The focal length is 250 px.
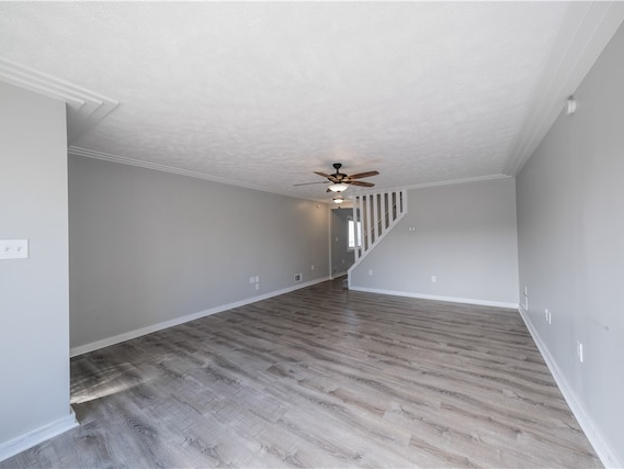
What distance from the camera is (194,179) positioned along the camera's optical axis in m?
4.34

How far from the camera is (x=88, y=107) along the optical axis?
6.84 feet

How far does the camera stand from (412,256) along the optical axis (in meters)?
5.39

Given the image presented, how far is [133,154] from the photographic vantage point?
3.26 m

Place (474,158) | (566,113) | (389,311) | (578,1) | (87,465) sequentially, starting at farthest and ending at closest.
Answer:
1. (389,311)
2. (474,158)
3. (566,113)
4. (87,465)
5. (578,1)

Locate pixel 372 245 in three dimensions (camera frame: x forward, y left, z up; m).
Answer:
(5.92, -1.44, -0.26)

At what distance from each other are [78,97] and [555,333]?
14.7 feet

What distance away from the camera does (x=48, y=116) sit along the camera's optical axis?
1.89m

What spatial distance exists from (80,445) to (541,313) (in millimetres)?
4362

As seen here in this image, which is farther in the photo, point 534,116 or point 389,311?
point 389,311

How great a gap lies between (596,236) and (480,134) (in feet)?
5.14

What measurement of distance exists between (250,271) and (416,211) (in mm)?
3730

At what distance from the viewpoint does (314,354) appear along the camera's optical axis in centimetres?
294

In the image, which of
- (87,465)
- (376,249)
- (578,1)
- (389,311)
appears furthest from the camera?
(376,249)

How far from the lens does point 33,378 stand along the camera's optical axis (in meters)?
1.81

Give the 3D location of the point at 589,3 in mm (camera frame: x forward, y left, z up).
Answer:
(1106, -1271, 1053)

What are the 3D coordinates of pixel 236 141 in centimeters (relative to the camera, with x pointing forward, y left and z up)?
(281, 82, 102)

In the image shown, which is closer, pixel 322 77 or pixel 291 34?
pixel 291 34

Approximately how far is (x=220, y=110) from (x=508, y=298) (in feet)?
17.4

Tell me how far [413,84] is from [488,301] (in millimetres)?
4467

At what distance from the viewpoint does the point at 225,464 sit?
1.55 metres

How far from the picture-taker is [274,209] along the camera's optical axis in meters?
5.87
